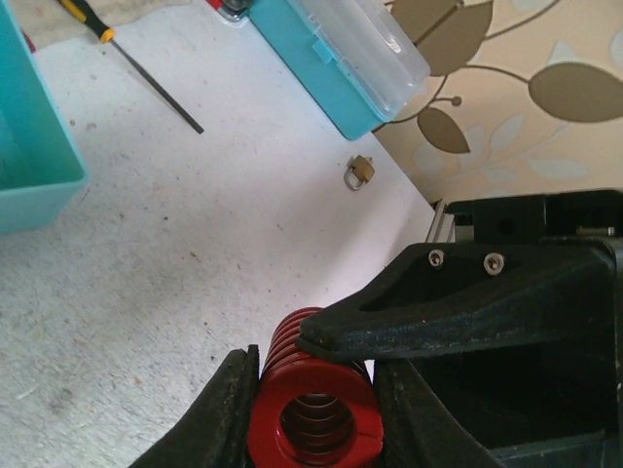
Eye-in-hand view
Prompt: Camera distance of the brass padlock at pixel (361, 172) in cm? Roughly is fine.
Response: 56 cm

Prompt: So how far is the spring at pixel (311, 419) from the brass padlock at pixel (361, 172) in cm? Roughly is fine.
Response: 49 cm

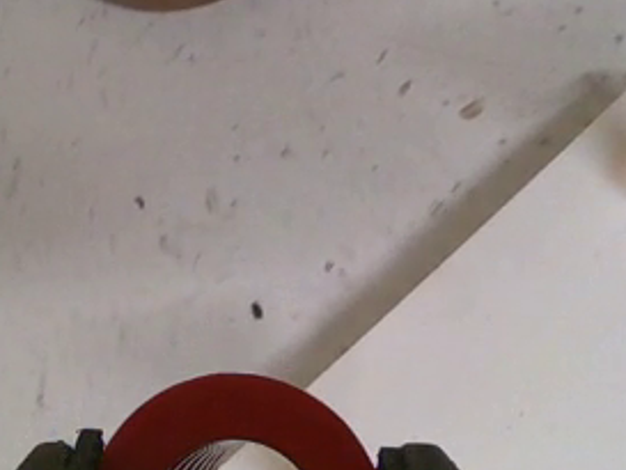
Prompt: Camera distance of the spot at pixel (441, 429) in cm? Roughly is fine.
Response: 24 cm

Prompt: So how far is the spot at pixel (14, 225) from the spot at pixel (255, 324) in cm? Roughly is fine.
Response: 8 cm

